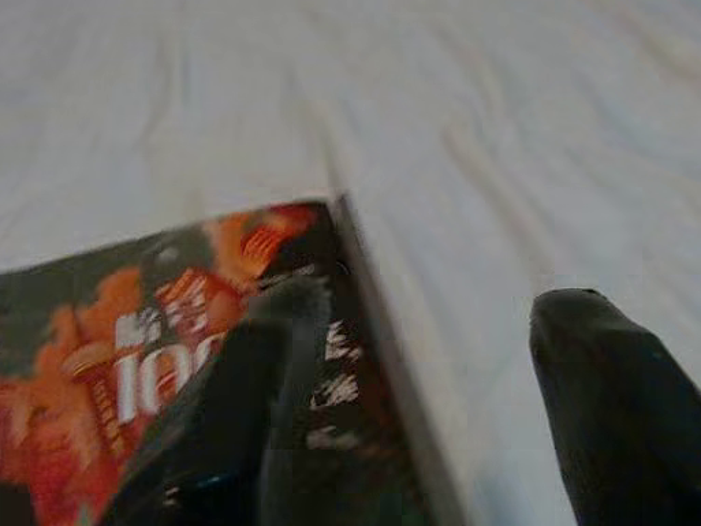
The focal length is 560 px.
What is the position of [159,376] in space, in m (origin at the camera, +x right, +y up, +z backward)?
(-0.065, -0.039, -0.195)

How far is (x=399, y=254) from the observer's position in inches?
9.50

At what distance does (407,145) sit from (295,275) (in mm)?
114

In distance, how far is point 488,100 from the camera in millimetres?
315

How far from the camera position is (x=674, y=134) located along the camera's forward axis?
0.28 m

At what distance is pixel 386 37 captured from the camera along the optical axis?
372 millimetres

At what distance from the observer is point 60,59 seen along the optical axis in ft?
1.24

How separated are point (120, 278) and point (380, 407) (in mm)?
116

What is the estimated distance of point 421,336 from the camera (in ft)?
0.70

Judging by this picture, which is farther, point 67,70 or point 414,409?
point 67,70

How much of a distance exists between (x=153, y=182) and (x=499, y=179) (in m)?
0.17

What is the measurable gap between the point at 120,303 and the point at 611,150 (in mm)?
243

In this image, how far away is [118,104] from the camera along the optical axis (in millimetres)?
336

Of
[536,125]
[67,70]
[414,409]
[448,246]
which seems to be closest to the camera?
[414,409]

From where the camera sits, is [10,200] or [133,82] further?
[133,82]

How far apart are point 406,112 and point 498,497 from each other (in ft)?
0.69

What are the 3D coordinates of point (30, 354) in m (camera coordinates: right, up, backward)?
(-0.114, -0.033, -0.205)

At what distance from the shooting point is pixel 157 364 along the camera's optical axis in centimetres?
19.8

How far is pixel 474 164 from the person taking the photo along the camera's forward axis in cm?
27.9

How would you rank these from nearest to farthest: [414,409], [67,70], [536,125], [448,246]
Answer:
[414,409] < [448,246] < [536,125] < [67,70]

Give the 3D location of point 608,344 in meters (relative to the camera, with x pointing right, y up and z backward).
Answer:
(0.035, -0.011, -0.074)

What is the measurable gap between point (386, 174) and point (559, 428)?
0.20m

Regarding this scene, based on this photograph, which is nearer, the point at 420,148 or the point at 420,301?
the point at 420,301
